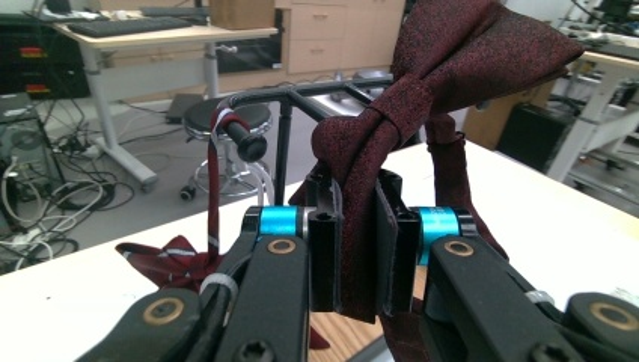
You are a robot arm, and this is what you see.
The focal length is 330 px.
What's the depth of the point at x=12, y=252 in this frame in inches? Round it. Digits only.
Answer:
42
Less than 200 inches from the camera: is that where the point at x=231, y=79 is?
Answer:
Yes.
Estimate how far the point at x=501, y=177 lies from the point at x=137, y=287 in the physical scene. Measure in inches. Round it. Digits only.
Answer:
21
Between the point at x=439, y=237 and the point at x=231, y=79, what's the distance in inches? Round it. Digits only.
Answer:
102
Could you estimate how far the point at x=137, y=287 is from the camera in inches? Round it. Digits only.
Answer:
11
